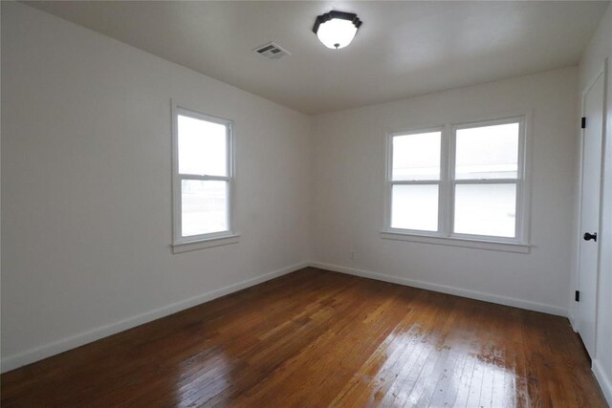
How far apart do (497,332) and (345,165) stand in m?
2.95

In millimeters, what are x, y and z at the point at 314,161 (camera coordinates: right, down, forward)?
(146, -773, 5027)

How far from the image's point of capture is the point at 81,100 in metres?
2.38

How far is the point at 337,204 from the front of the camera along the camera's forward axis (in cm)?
476

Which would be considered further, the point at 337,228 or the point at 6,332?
the point at 337,228

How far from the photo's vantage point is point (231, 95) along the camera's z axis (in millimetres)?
3637

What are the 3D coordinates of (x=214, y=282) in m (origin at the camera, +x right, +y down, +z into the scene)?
(-1.14, 0.98, 3.50)

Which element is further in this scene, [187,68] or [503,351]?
[187,68]

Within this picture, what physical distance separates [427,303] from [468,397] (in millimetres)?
1621

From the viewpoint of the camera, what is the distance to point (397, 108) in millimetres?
4086

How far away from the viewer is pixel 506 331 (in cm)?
272

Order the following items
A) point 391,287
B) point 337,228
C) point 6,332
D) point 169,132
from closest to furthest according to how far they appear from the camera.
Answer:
point 6,332, point 169,132, point 391,287, point 337,228

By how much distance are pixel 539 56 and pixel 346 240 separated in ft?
10.7

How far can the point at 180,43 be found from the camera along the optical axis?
2613mm

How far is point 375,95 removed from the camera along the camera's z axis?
389 cm

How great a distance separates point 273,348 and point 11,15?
3.23 m

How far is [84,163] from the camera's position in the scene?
240 centimetres

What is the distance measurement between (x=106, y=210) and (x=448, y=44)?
3473 millimetres

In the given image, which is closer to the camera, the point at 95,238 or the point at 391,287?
the point at 95,238

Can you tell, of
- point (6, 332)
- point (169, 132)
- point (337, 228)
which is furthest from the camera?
point (337, 228)

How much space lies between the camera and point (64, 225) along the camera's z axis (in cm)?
231

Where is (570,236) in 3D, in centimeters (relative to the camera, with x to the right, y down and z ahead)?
(284, 35, 301)

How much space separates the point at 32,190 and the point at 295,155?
3.32 meters
